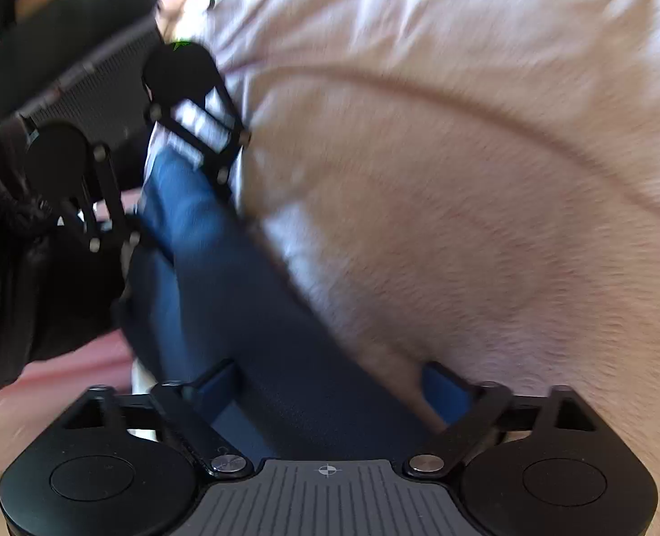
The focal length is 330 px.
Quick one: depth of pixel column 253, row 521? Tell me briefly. Somewhere near 1.6 inches.
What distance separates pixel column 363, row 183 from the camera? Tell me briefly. Around 6.4 inches.
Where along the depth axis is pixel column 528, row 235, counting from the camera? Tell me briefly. 4.5 inches from the camera.
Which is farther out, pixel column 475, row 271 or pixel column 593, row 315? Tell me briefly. Pixel column 475, row 271, I'd say.
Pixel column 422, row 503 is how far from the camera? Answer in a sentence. It's roughly 1.7 inches from the lens.
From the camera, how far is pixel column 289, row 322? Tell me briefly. Roughly 9.1 inches.
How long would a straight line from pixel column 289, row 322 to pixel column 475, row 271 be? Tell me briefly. About 5.4 inches apart.
